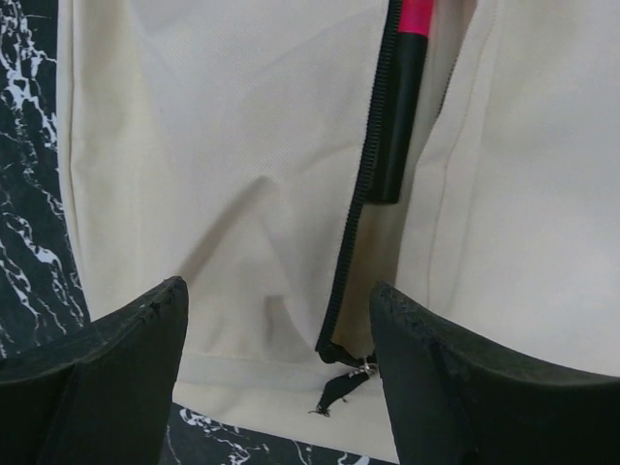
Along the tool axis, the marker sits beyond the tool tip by 2 in.
